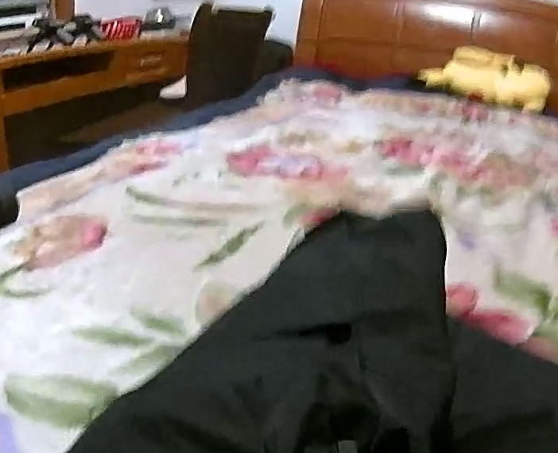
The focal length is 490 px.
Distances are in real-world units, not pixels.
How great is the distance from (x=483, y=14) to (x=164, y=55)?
1261 mm

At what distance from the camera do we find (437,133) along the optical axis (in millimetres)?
1117

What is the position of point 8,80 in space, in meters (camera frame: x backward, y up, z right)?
(-1.388, 0.517, -0.875)

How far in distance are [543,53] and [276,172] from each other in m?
1.39

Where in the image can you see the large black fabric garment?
[392, 346]

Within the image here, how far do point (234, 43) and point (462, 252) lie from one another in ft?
4.71

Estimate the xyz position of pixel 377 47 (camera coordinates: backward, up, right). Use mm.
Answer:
(-1758, 693, 357)

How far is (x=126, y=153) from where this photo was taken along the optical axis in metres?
0.79

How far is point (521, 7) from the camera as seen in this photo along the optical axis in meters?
1.54

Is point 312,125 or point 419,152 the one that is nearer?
point 419,152

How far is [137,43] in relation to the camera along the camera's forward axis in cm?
182.5

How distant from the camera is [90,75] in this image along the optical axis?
64.98 inches

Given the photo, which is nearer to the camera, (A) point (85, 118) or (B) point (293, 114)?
(B) point (293, 114)

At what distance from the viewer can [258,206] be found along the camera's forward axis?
0.55 meters

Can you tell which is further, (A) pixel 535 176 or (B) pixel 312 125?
(B) pixel 312 125

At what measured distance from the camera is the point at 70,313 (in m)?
0.32

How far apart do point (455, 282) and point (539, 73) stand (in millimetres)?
1462

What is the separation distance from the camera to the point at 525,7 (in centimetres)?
153.5
